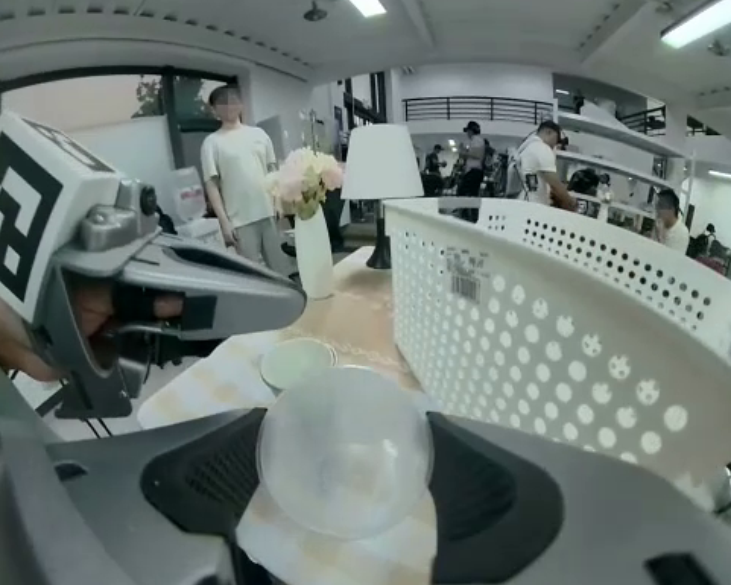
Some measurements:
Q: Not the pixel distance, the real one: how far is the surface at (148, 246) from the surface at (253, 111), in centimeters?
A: Roughly 328.6 cm in a straight line.
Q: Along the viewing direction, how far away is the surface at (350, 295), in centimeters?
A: Around 51.5 cm.
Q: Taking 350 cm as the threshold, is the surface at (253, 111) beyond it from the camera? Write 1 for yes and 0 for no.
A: 0
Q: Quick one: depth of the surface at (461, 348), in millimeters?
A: Depth: 184 mm.
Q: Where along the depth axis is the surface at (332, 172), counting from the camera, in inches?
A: Looks like 14.2 in.
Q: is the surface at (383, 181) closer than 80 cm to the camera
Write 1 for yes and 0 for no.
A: 1
